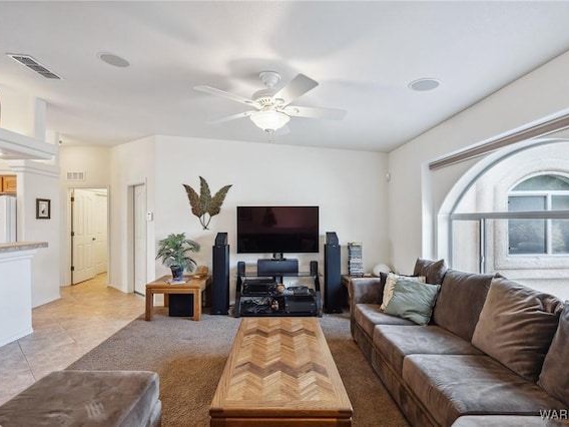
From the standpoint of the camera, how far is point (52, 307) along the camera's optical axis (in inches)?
184

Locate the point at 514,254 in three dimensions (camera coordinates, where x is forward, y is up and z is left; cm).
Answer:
(309, -40, -224)

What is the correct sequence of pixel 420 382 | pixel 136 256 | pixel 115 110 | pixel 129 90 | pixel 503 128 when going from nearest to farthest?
pixel 420 382, pixel 503 128, pixel 129 90, pixel 115 110, pixel 136 256

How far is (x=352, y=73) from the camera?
8.43ft

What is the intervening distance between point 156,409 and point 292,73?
2.57 m

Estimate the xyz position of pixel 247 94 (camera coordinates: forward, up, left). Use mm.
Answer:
(3120, 1195, 371)

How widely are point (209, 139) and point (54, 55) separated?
250cm

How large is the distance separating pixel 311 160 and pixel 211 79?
2.59m

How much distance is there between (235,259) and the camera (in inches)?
193

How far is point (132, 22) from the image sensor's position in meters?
2.06

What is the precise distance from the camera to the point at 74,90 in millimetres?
3345

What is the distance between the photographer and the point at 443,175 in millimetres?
3851

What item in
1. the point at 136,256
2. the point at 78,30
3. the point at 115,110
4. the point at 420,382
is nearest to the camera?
the point at 420,382

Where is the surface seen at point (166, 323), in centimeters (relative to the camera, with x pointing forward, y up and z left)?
(396, -141, 152)

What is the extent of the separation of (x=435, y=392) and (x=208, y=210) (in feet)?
12.9

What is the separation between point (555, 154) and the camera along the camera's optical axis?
2.72m

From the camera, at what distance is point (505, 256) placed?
318 centimetres

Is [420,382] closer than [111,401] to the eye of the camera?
No

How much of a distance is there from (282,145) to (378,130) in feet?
5.22

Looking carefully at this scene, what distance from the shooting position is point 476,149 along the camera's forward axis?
126 inches

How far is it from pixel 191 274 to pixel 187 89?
2761 mm

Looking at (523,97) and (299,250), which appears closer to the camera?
(523,97)

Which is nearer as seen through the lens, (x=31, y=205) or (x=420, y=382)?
(x=420, y=382)
